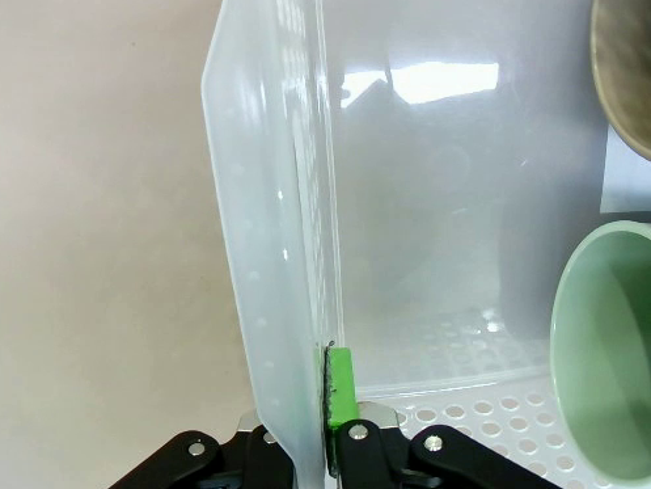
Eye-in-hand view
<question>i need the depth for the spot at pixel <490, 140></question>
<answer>188 millimeters</answer>
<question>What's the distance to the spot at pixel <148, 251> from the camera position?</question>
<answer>188 millimeters</answer>
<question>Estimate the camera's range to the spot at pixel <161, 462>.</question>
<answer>92 millimeters</answer>
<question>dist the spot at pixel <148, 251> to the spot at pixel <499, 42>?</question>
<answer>168 millimeters</answer>
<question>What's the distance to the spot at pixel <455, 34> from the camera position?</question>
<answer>171 millimeters</answer>
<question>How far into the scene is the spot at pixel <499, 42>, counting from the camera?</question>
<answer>172 millimeters</answer>
